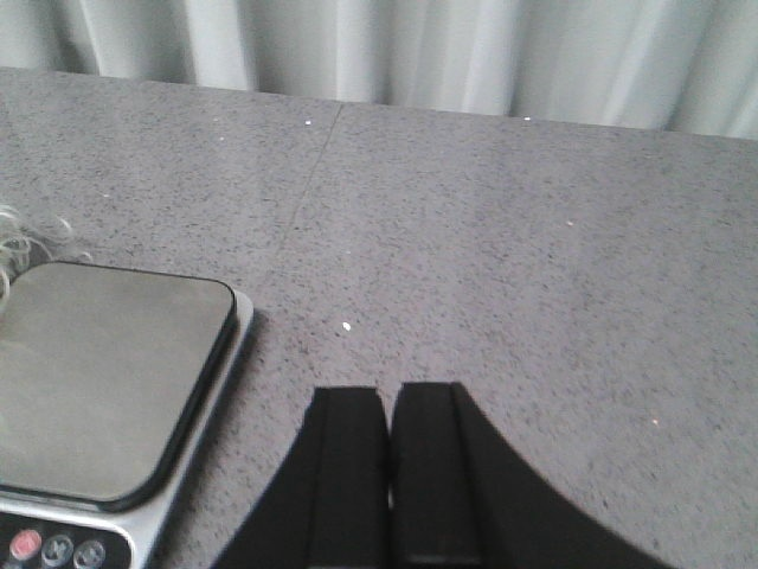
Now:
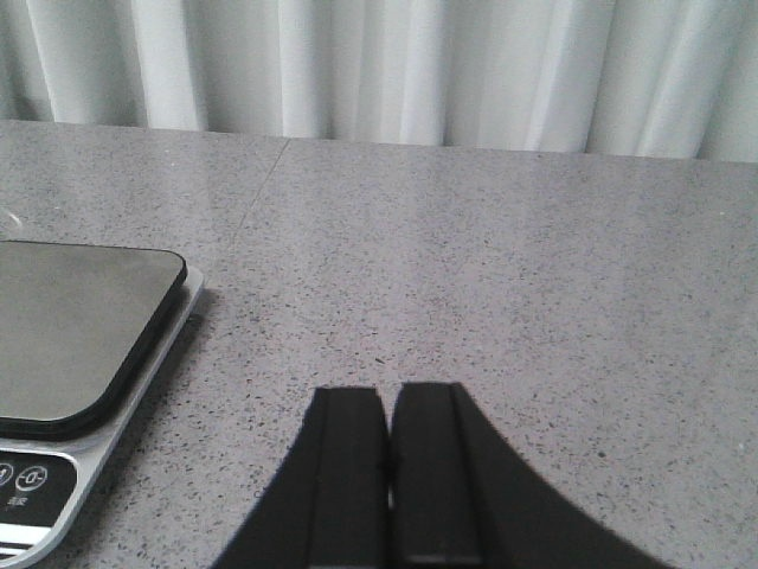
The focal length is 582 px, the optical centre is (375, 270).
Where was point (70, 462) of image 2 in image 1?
[125, 539]
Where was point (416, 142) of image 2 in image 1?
[480, 111]
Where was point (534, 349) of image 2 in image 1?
[593, 405]
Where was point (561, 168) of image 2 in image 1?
[641, 153]
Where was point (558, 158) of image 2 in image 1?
[638, 137]
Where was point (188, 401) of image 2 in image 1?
[238, 452]
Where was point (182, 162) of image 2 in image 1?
[231, 136]
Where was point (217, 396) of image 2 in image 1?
[265, 447]
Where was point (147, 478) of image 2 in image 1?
[198, 543]
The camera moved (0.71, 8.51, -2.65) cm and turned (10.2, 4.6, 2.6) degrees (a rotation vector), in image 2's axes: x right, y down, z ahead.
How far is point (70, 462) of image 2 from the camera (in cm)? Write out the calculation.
Same point in image 1: (125, 539)
Lens distortion: small
With the camera's turn undone = (125, 539) rotated by (-10.2, -4.6, -2.6) degrees = (52, 707)
Shift in y = 707 - 462 = 245 px
Pixels from centre = 707 - 270 = 437 px
Depth = (focal length * move down - pixels from centre * move ahead) / shift = (582 * 8.51 - 437 * (-2.65)) / 245 = (4952.82 - (-1158.05)) / 245 = 6110.87 / 245 = 24.9 cm
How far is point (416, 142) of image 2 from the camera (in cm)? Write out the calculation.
Same point in image 1: (480, 111)
Lens distortion: small
With the camera's turn undone = (480, 111) rotated by (-10.2, -4.6, -2.6) degrees = (425, 216)
Shift in y = 216 - 142 = 74 px
Pixels from centre = 216 - 270 = -54 px
Depth = (focal length * move down - pixels from centre * move ahead) / shift = (582 * 8.51 - (-54) * (-2.65)) / 74 = (4952.82 - 143.1) / 74 = 4809.72 / 74 = 65.0 cm
